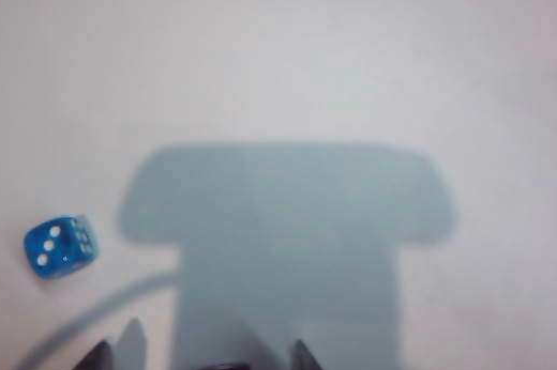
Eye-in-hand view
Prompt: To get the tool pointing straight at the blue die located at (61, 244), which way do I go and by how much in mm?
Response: left 36, up 2

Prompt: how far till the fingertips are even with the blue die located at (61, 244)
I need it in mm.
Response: 25

